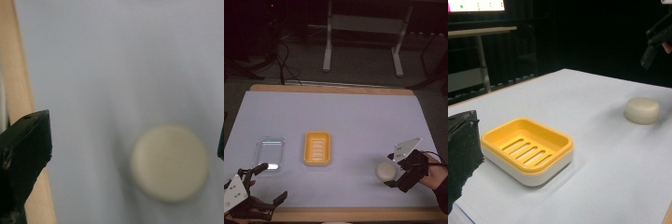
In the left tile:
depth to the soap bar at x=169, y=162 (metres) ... 0.163
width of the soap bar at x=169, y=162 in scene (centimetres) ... 6.5
